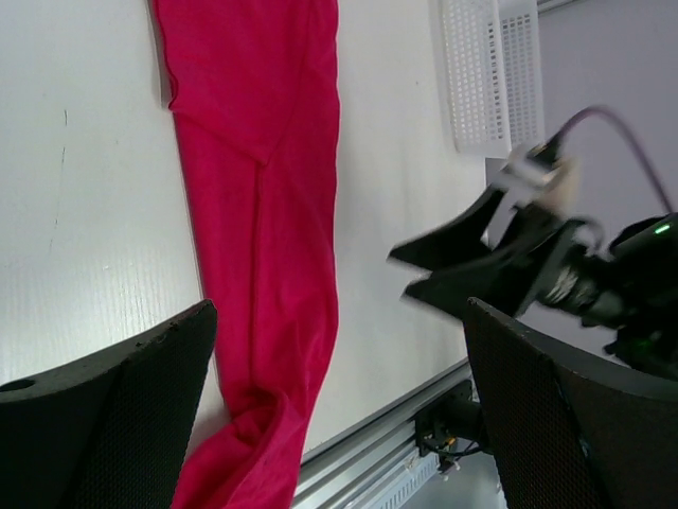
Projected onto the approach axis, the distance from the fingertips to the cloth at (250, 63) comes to 30.3 cm.
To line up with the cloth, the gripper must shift left.
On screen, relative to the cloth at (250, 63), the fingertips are lower.
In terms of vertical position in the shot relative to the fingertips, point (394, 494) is further down.
